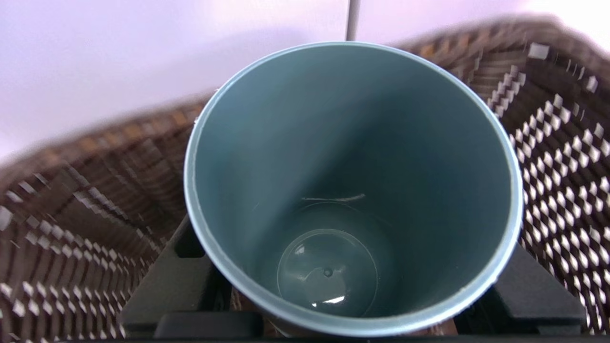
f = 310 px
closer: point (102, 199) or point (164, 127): point (164, 127)
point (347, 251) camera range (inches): 6.4
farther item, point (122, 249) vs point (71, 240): point (122, 249)
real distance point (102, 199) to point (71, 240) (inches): 1.1
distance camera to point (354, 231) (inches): 6.5
